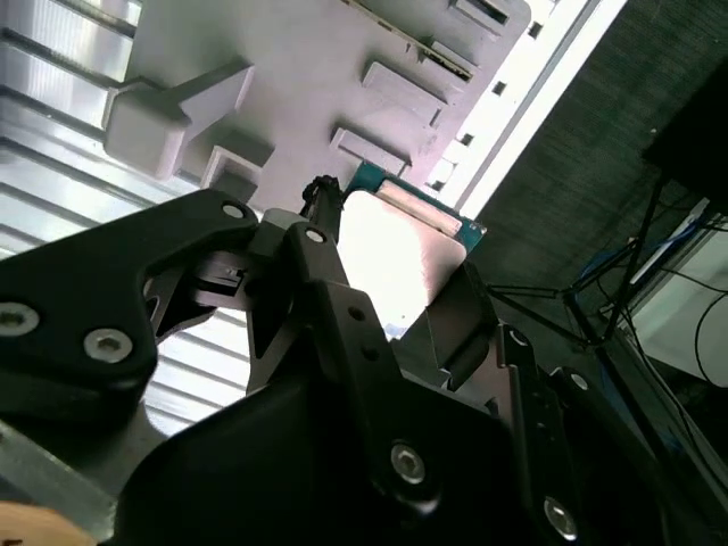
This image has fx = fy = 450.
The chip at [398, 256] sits 147 millimetres from the camera.
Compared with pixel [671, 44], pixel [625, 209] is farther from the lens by 221 millimetres.
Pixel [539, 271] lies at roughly 1340 millimetres from the camera.
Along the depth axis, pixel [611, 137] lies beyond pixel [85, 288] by 1056 millimetres.
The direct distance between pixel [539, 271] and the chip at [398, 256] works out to 1299 millimetres.
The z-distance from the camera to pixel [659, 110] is 1089 millimetres.
